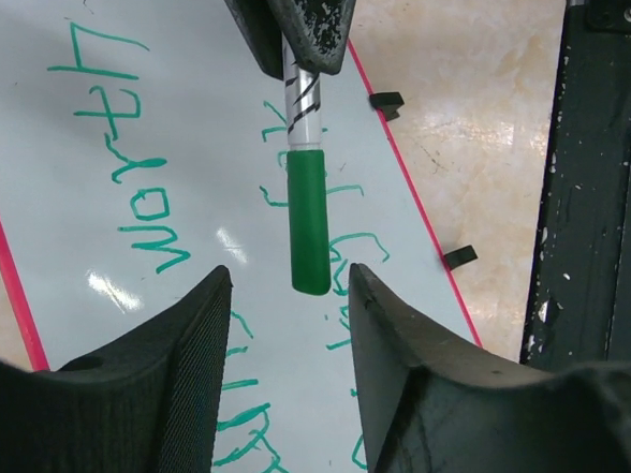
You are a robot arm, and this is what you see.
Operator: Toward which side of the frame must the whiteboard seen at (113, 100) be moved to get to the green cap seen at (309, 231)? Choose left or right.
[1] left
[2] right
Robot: 2
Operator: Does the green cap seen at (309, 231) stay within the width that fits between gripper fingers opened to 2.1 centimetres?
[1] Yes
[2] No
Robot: 1
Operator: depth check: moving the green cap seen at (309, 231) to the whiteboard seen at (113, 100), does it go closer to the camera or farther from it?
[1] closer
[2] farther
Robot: 2
